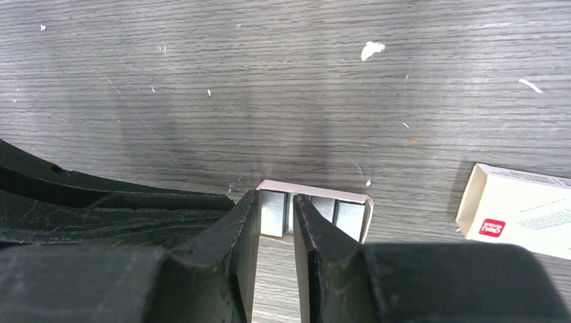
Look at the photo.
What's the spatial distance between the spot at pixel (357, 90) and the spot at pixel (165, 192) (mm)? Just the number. 104
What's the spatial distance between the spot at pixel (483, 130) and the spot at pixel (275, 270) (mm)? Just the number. 133
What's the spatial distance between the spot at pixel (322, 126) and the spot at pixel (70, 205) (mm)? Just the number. 114
